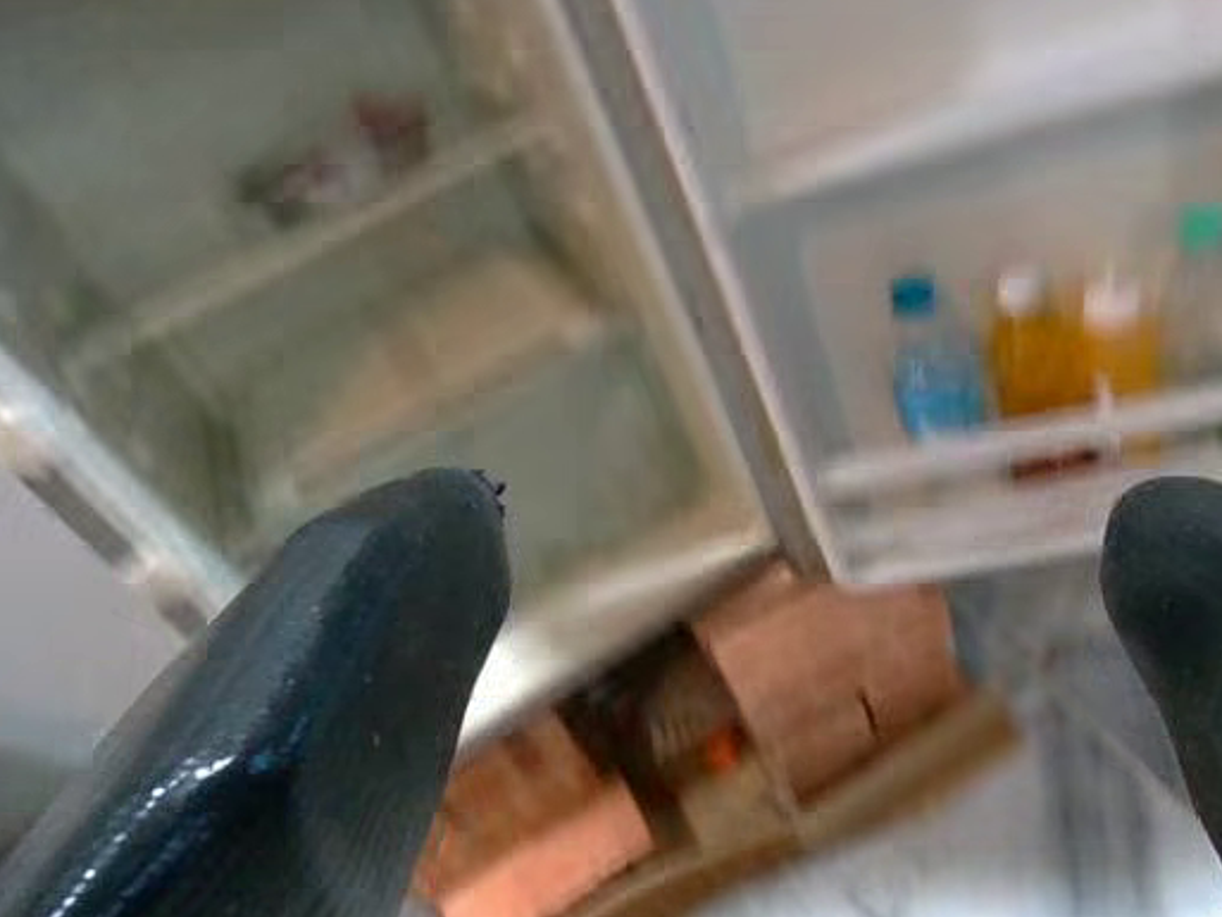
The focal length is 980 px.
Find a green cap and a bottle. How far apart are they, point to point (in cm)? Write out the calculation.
Green cap: pixel (1204, 220), depth ≈ 60.2 cm
Bottle: pixel (939, 375), depth ≈ 66.5 cm
Gap across the image ≈ 17.7 cm
Depth gap = 66.5 - 60.2 = 6.3 cm
Distance = √(gap across the image² + depth gap²) = √(17.7² + 6.3²) = 18.8 cm
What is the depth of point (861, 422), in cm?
69.0
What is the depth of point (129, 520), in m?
0.615
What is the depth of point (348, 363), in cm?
84.8
